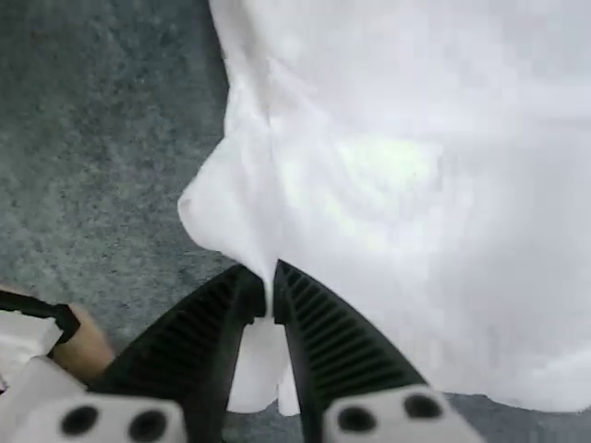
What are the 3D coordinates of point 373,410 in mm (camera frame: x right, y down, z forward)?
(15, 35, 76)

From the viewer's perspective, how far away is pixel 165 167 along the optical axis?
0.161 m

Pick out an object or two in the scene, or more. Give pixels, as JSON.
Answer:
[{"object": "white shirt", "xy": [416, 185]}]

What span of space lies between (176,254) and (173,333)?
84 millimetres

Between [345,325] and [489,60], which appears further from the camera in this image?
[489,60]

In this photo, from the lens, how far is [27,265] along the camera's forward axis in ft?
0.605

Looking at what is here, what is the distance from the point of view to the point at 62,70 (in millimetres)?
145

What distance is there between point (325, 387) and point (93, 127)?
4.95 inches

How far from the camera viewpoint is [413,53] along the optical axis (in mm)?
136

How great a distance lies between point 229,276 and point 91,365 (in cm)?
13.2

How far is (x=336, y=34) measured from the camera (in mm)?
132

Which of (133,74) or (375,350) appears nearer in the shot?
(375,350)

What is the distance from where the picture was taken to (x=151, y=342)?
94 millimetres

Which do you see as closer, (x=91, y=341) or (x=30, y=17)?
(x=30, y=17)

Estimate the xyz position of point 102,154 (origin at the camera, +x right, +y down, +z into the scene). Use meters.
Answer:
(-0.071, -0.023, 0.160)

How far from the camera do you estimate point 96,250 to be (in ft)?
0.589

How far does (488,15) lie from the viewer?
129 mm

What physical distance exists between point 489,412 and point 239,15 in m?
0.215
